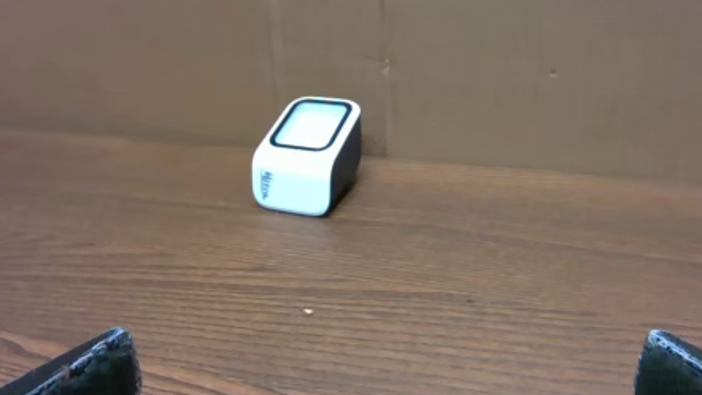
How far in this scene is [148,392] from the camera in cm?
34.3

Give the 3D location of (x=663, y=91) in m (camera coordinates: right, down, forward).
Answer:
(0.334, -0.113, 0.523)

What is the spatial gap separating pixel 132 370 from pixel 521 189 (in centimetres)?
51.8

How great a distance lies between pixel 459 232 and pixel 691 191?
10.88 inches

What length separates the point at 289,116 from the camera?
57.3cm

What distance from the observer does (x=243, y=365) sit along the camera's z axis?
358 millimetres

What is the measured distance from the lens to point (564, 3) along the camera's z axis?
1.691 ft

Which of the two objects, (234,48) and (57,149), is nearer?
(234,48)

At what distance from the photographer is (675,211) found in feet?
1.644

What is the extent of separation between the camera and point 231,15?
2.130 feet

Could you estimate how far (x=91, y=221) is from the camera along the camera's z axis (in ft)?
1.811

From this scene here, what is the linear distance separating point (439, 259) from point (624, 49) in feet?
0.996

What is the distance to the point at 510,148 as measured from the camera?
1.991ft

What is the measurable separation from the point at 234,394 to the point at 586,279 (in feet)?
0.932

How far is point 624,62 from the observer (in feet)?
1.713

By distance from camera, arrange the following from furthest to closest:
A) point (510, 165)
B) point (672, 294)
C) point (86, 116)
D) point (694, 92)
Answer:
point (86, 116)
point (510, 165)
point (694, 92)
point (672, 294)

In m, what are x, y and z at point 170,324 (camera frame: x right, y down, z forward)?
(-0.134, 0.095, 0.401)

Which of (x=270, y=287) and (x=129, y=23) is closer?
(x=270, y=287)

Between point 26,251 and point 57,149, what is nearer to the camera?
point 26,251

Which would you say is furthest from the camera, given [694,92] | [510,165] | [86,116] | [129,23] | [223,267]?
[86,116]

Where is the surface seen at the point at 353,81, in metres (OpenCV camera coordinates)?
(0.004, -0.144, 0.634)

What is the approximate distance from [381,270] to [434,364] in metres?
0.113

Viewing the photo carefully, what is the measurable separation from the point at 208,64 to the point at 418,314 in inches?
18.42
